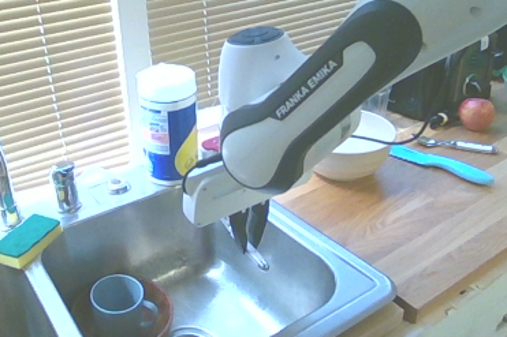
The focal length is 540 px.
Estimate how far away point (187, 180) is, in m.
0.689
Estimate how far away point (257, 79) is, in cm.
62.4
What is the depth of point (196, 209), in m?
0.699
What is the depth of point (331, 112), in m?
0.475
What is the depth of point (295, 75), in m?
0.491
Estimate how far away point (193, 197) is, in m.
0.695
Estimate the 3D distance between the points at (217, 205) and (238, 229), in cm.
9.4
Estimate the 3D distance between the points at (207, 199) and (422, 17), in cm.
37.5
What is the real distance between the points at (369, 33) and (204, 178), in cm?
32.1
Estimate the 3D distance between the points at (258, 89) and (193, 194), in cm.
16.7
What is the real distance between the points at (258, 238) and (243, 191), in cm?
11.1
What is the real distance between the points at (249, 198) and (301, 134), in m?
0.258
